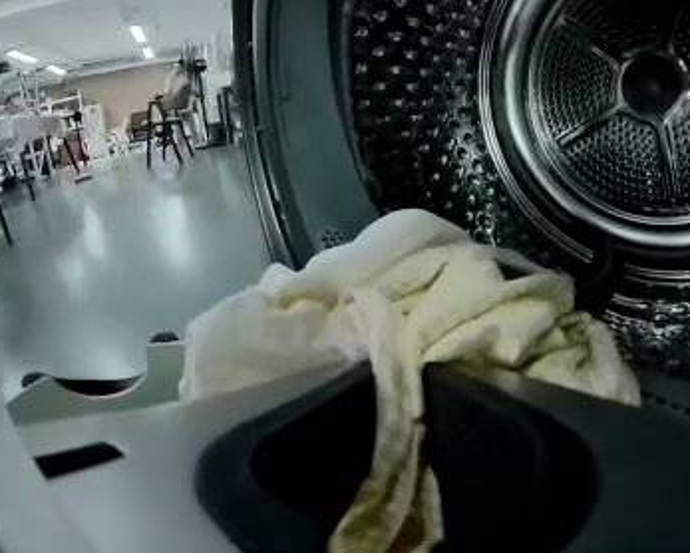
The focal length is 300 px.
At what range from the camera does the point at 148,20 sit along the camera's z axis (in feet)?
10.566

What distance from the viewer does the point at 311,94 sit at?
22.9 cm

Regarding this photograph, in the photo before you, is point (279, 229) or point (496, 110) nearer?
point (279, 229)

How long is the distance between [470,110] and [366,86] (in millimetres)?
226

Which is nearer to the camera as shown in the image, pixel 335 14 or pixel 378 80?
pixel 335 14

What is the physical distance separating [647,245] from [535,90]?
329 mm

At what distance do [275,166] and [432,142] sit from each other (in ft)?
0.928

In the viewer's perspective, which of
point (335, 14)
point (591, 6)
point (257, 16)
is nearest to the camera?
point (257, 16)

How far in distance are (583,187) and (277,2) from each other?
0.517m

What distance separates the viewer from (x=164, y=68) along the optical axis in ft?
11.756

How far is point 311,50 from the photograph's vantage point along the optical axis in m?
0.206

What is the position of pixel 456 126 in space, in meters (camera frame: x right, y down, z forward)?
(0.184, -0.250, 0.437)

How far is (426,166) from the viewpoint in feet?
1.375

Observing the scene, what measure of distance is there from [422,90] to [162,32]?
5.418 m

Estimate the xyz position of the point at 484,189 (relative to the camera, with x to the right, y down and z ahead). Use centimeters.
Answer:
(24.2, -14.7, 47.1)

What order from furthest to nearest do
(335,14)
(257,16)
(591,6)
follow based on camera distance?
(591,6) > (335,14) > (257,16)

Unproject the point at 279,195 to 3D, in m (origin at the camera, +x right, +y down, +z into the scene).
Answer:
(-0.058, -0.067, 0.253)

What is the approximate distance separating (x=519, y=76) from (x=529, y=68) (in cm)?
2.6

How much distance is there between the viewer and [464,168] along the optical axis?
17.93 inches

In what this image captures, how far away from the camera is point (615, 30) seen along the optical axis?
0.762ft

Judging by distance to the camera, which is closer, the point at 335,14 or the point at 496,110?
the point at 335,14

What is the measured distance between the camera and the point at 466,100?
1.434 ft

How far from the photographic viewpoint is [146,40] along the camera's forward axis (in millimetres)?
3424
